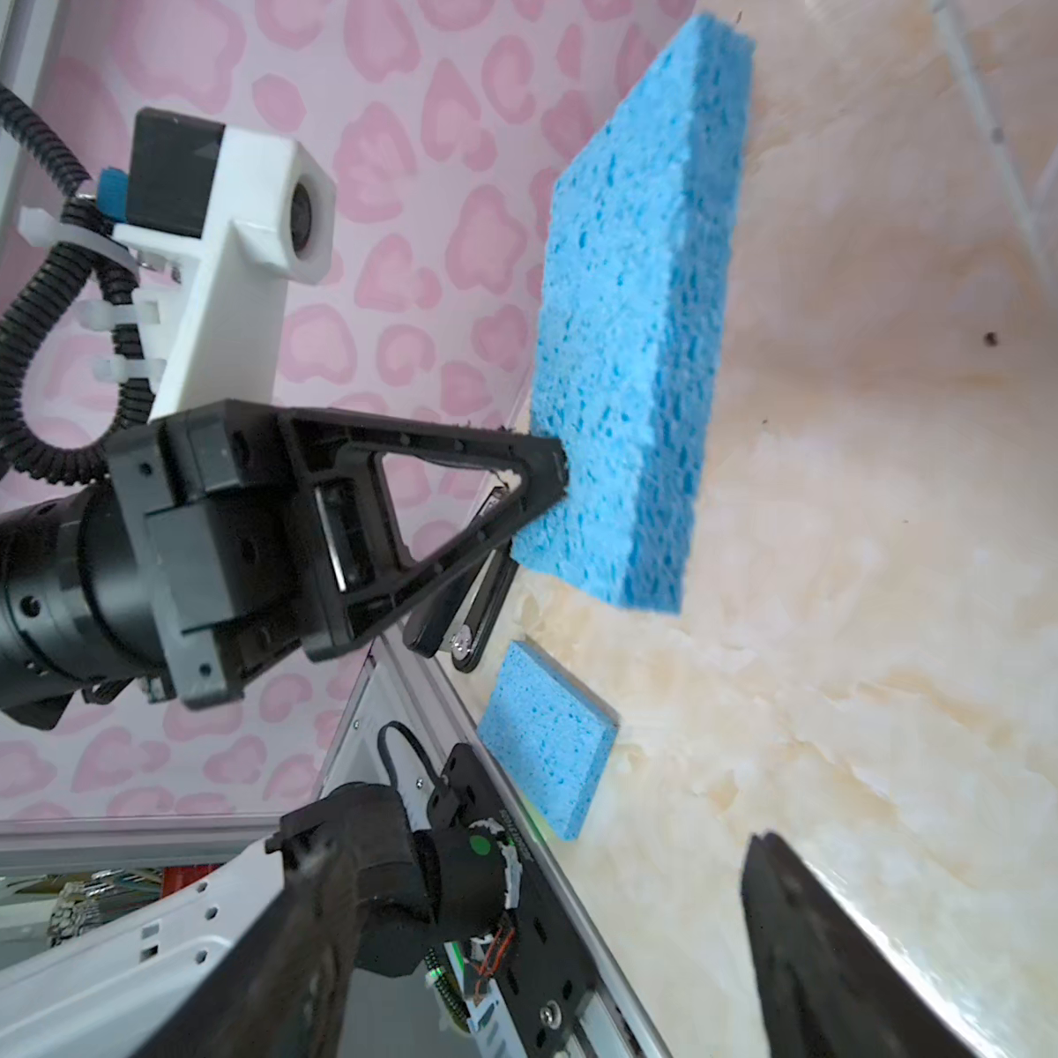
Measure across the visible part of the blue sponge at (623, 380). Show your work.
Actual span ≈ 12.0 cm
Edge pixels: (598, 598), (662, 53)
Span in the image = √((662 − 598)² + (598 − 53)²) = 549 px
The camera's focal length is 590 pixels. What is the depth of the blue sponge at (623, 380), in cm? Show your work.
Depth = focal length × actual span ÷ span in the image = 590 × 12.0 ÷ 549 = 12.9 cm
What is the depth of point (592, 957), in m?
0.346
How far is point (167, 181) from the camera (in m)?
0.158
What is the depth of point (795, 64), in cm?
39.1
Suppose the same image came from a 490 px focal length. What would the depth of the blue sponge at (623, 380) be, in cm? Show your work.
Depth = focal length × actual span ÷ span in the image = 490 × 12.0 ÷ 549 = 10.7 cm
